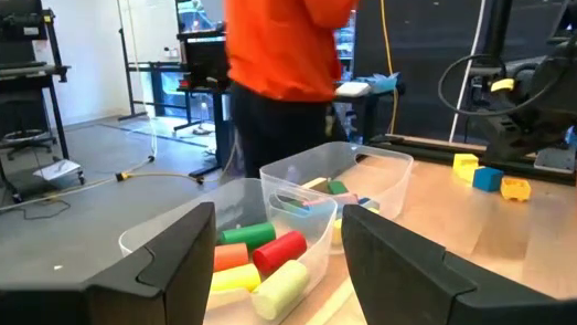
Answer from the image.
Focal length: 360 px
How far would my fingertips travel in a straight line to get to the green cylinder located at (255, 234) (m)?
about 0.308 m
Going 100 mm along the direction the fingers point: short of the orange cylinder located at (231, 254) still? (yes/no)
yes
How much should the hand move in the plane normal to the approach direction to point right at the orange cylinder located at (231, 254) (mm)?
left 18 mm, down 168 mm
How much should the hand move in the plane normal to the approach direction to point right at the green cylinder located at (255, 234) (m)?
right 0.009 m, down 0.165 m
